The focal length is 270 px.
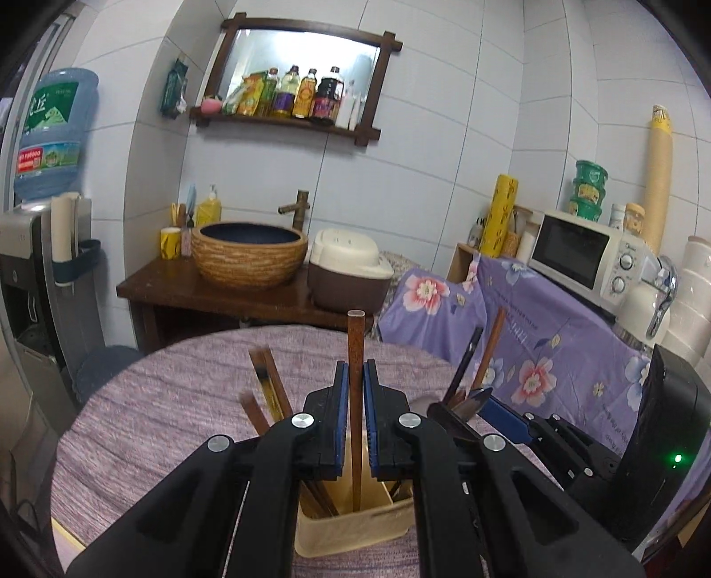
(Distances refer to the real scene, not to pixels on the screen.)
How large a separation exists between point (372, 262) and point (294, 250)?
0.223 metres

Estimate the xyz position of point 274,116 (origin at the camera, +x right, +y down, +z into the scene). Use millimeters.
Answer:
(-296, -665, 803)

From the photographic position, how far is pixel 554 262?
76.5 cm

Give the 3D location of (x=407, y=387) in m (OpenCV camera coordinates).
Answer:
(0.097, 0.168, 0.492)

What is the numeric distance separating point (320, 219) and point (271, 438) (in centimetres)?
107.7

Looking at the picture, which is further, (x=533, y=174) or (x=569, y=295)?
(x=533, y=174)

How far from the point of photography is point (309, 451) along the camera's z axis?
0.228 feet

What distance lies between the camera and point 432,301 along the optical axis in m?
0.760

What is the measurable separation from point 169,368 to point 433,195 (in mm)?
1145

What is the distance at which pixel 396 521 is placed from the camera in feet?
0.559

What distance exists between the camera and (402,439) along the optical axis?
7.4 cm

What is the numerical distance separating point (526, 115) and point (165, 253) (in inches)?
67.92

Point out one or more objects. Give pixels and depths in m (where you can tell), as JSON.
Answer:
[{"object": "round table", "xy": [178, 400], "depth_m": 0.332}, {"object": "woven-look basin", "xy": [251, 253], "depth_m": 0.661}, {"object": "rice cooker", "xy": [347, 271], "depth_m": 0.663}, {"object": "floral purple cloth", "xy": [555, 337], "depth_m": 0.629}, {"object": "cream divided utensil holder", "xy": [351, 524], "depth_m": 0.141}, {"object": "water dispenser", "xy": [44, 222]}]

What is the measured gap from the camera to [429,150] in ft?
3.367

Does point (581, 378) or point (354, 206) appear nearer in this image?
point (581, 378)

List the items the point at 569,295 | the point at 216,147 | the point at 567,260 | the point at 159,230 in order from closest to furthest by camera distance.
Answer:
the point at 569,295, the point at 567,260, the point at 159,230, the point at 216,147

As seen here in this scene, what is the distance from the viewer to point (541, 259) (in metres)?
0.829

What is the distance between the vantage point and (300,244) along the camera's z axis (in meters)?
0.760
